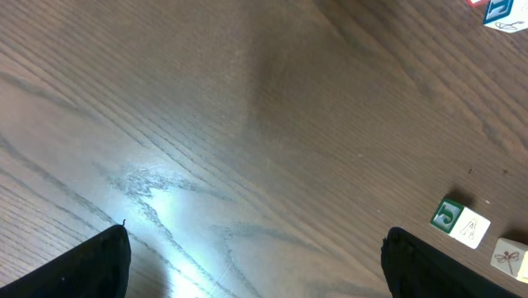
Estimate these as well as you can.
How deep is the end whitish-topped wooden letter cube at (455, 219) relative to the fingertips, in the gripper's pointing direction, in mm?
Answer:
140 mm.
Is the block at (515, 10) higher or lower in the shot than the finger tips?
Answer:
Higher.
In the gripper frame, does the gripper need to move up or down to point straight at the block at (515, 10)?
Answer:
Up.
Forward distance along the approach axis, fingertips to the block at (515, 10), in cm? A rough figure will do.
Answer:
21 cm.
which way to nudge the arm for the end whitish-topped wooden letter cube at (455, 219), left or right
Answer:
Right.
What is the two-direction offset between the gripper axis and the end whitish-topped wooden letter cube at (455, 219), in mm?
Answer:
181 mm right, then 116 mm down.
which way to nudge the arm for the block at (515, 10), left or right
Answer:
Right.
